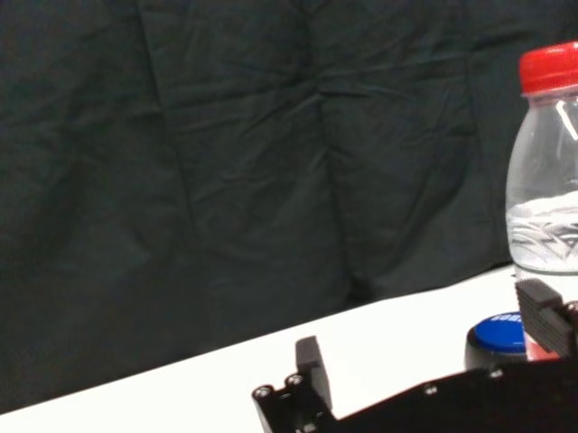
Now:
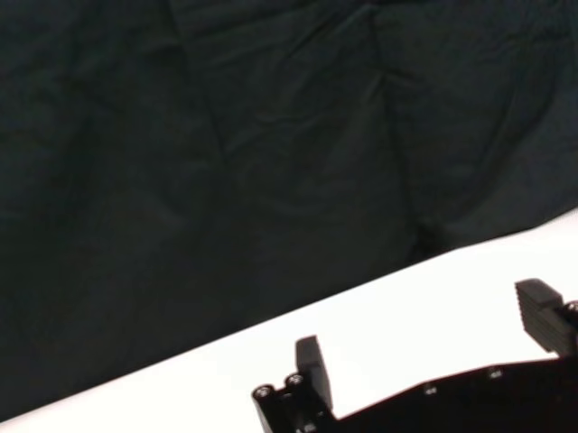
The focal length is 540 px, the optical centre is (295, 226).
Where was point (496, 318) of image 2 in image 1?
[400, 352]
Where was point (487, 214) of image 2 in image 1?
[407, 272]
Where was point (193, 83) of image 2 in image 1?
[169, 143]
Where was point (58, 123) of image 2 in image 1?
[52, 165]
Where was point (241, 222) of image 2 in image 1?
[198, 261]
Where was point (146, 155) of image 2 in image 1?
[123, 198]
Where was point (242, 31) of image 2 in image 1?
[213, 106]
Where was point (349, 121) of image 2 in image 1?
[297, 185]
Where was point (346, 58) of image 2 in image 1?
[297, 134]
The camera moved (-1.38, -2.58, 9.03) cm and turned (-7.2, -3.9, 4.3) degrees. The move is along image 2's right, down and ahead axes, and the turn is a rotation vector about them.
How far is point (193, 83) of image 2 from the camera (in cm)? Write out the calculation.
Same point in image 1: (169, 143)
Lens distortion: small
Without the rotation = (169, 143) rotated by (7.2, 3.9, -4.3) degrees = (196, 82)
Shift in x = 196 - 193 = 3 px, too small to triangulate
Depth ≈ 43.5 cm
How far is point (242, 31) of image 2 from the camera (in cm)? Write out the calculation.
Same point in image 1: (213, 106)
Lens distortion: small
Without the rotation = (213, 106) rotated by (7.2, 3.9, -4.3) degrees = (236, 39)
Shift in y = 39 - 31 = 8 px, too small to triangulate
Depth ≈ 43.6 cm
